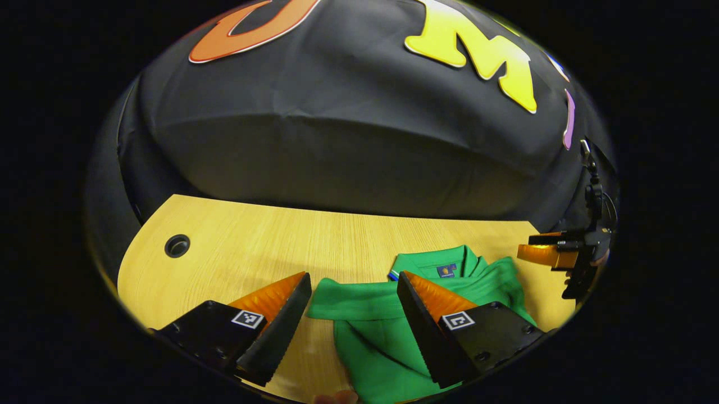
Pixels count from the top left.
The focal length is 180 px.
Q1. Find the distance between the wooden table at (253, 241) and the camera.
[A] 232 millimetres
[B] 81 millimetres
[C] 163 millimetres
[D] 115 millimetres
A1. [A]

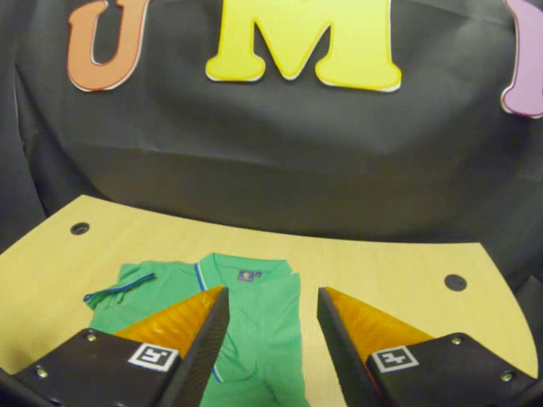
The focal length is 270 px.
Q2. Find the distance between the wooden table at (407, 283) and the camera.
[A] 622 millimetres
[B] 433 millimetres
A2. [B]

